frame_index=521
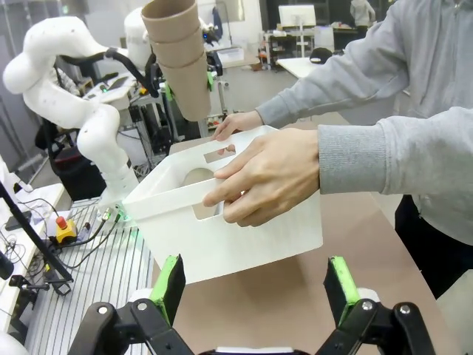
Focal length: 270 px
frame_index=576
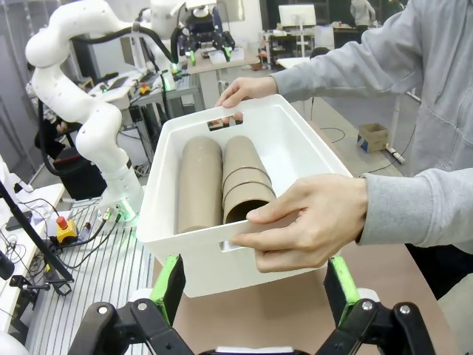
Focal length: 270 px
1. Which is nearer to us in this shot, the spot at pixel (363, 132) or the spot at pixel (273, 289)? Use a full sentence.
In the comparison between the spot at pixel (363, 132) and the spot at pixel (273, 289), the closer to the camera is the spot at pixel (273, 289).
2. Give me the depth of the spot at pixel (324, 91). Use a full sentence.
From the lens, the spot at pixel (324, 91) is about 0.569 m away.
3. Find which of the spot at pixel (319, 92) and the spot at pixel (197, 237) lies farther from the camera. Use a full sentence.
When the spot at pixel (319, 92) and the spot at pixel (197, 237) are compared by camera distance, the farther is the spot at pixel (319, 92).
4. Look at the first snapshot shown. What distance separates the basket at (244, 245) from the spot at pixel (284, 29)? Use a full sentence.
The basket at (244, 245) and the spot at pixel (284, 29) are 5.524 m apart.
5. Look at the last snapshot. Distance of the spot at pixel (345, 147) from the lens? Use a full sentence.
Judging by eye, the spot at pixel (345, 147) is 2.516 m from the camera.
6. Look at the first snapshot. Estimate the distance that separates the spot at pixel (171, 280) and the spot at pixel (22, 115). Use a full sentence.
The spot at pixel (171, 280) and the spot at pixel (22, 115) are 4.421 m apart.
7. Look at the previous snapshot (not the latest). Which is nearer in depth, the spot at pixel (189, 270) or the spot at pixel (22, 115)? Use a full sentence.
Checking the spot at pixel (189, 270) against the spot at pixel (22, 115), the one with less depth is the spot at pixel (189, 270).
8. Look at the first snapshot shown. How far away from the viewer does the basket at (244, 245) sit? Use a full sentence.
The basket at (244, 245) lies at roughly 0.388 m from the camera.
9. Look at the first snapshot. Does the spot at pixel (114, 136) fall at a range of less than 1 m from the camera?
yes
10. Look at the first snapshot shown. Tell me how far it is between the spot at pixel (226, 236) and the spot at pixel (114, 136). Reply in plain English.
Straight-line distance, the spot at pixel (226, 236) to the spot at pixel (114, 136): 0.588 m.
